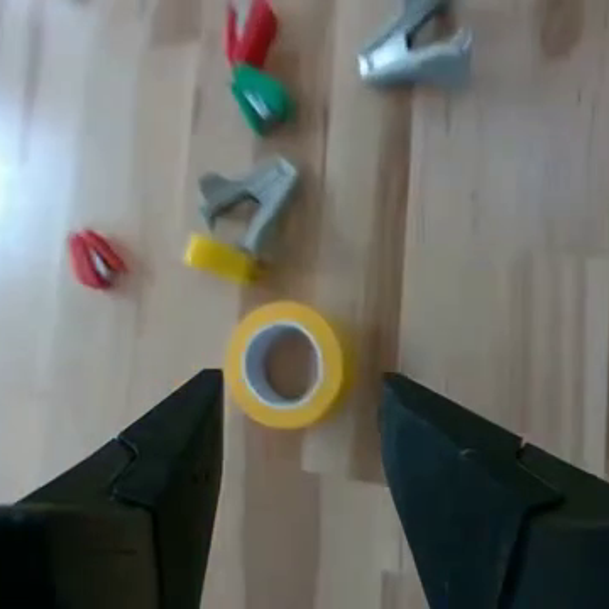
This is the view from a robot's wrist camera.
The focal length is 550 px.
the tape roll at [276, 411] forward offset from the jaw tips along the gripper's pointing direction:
135 mm
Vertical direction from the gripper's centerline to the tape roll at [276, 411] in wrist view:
down
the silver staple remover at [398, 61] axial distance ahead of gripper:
197 mm
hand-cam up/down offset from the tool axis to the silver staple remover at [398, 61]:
78 mm up
